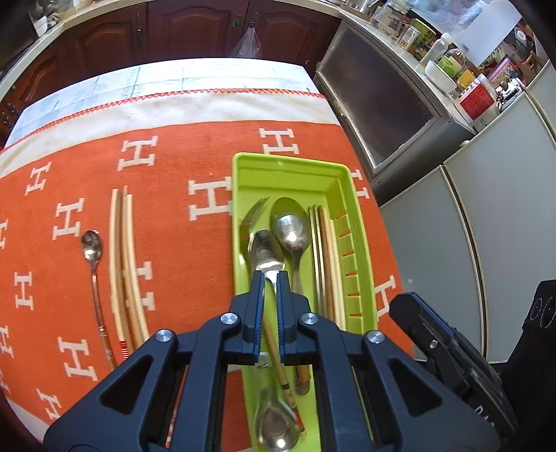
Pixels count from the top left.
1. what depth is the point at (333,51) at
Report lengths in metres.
around 0.656 metres
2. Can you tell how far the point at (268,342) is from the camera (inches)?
around 6.4 inches
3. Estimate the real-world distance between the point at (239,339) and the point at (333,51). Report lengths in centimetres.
around 98.0 centimetres
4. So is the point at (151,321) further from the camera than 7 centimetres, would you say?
yes
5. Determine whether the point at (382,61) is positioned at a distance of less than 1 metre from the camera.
yes
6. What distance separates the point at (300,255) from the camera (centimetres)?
around 19.5 centimetres
